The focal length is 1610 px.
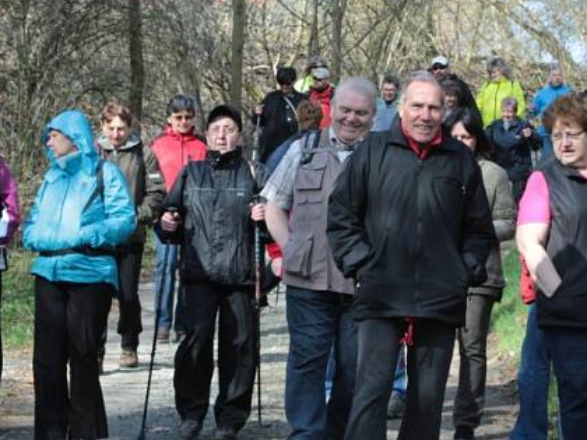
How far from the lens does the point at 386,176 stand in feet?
24.3

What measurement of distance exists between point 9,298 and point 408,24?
13.1 m

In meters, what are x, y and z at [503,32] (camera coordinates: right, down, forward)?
(4.36, -3.88, 33.72)

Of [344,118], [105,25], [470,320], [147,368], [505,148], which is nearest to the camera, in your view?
[344,118]

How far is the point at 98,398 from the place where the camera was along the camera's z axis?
9.72m

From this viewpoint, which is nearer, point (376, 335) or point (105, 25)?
point (376, 335)

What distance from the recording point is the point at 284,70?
64.2ft

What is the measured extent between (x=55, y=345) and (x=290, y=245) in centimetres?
177

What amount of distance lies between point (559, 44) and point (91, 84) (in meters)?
12.8

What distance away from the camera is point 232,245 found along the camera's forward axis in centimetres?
989

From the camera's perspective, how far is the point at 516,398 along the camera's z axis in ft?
38.9

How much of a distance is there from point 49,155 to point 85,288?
0.91 metres

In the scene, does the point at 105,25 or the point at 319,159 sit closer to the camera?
the point at 319,159

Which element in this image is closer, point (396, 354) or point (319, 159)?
point (396, 354)

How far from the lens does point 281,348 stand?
559 inches

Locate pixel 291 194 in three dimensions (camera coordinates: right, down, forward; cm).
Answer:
(-1, -14, 890)

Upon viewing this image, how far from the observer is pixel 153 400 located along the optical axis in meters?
11.7

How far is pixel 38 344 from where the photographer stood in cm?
963

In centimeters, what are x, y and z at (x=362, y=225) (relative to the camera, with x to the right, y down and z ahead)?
(32, 3, 752)

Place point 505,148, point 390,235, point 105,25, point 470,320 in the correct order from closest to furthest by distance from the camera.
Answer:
point 390,235 < point 470,320 < point 505,148 < point 105,25

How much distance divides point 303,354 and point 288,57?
1900cm

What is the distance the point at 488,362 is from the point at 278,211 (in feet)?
17.4

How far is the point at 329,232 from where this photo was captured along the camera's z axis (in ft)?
24.7
